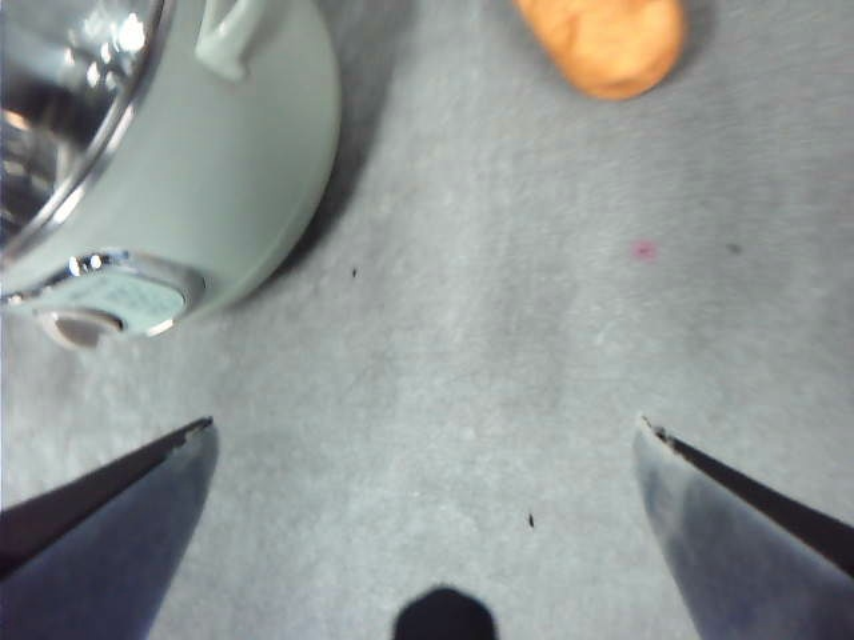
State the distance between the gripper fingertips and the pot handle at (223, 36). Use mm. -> approx. 216 mm
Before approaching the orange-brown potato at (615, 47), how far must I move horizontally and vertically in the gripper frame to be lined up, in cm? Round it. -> right by 8 cm / up by 9 cm
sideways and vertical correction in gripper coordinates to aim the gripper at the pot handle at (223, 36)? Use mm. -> left by 90 mm / up by 90 mm
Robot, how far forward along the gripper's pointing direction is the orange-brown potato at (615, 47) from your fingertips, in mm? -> approx. 178 mm
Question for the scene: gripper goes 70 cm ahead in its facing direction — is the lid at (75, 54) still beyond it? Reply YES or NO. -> NO
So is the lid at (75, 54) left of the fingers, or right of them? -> left
